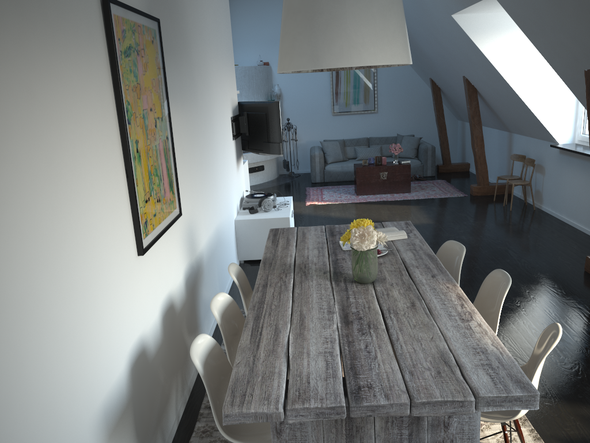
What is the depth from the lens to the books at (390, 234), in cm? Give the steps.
Opposite edges: (376, 229), (407, 238)
Actual size parallel to the image plane ≈ 23.3 cm
Size in the image = √((407 − 376)² + (238 − 229)²) = 32 px
Focal length ≈ 510 px
Distance from the camera = focal length × actual size ÷ size in the image = 510 × 23.3 ÷ 32 = 371.3 cm
